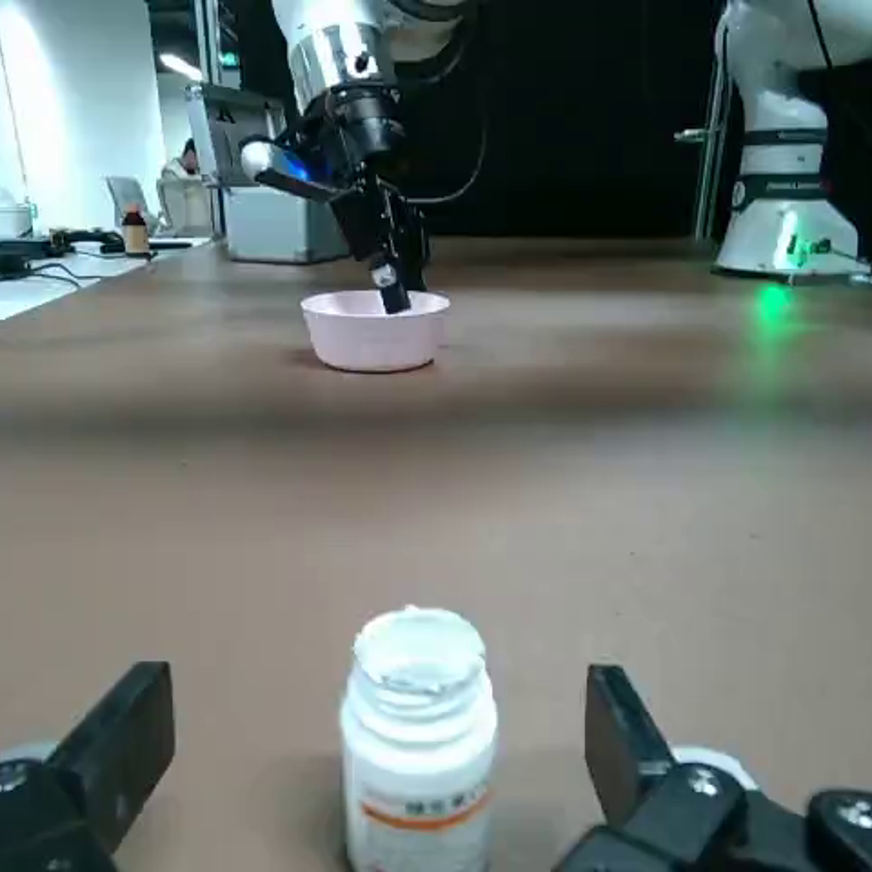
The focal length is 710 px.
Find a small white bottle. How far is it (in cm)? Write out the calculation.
Pixel: (415, 738)
Opposite edges: (342, 738), (496, 738)
Size in pixels = 496 - 342 = 154 px
Real size ~ 3.2 cm
Distance from the camera = focal length * real size / size in pixels = 710 * 3.2 / 154 = 14.8 cm
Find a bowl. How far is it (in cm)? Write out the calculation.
Pixel: (376, 329)
Opposite edges: (307, 331), (442, 331)
Size in pixels = 442 - 307 = 135 px
Real size ~ 10.5 cm
Distance from the camera = focal length * real size / size in pixels = 710 * 10.5 / 135 = 55.2 cm
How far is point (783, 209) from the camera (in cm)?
102.4
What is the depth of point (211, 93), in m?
1.183
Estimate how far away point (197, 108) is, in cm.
117.0
